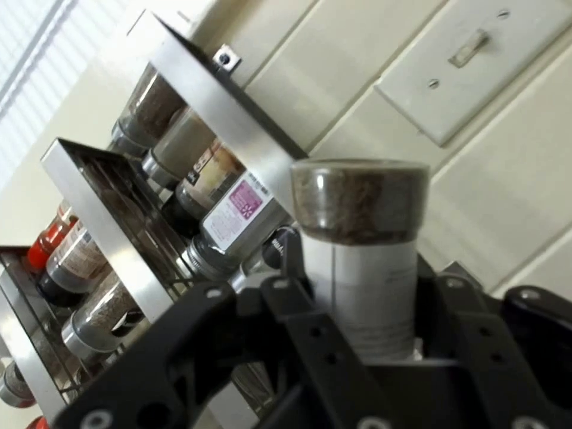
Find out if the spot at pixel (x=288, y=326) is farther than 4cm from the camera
Yes.
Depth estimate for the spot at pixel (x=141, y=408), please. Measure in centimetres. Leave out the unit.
8.0
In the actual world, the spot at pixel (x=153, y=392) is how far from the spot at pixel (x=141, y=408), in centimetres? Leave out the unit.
0.4
